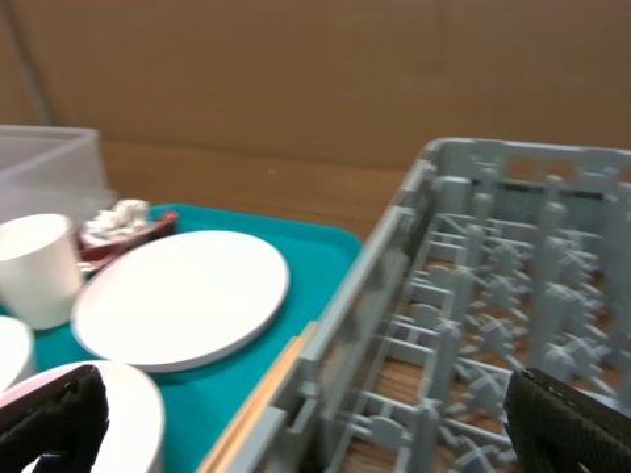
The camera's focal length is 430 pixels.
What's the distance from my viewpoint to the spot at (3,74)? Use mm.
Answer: 897 mm
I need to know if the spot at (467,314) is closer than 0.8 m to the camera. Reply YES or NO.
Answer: YES
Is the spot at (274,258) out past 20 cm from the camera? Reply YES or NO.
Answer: YES
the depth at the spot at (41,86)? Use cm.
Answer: 91.4 cm
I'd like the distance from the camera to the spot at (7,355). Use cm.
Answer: 31.5 cm
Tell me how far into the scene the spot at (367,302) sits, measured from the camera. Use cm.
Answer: 26.3 cm
